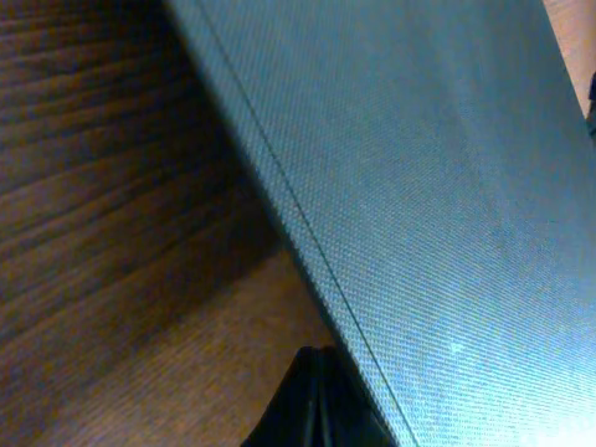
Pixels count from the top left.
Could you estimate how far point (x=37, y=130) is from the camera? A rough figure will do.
8 centimeters.
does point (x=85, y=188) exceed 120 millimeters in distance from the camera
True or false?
False.
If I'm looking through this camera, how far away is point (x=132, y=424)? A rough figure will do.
10 centimeters.
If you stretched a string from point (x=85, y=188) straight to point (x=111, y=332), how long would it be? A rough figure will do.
3 centimeters.
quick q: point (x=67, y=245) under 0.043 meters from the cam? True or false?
False.
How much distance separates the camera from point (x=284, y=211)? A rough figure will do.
7 centimeters.
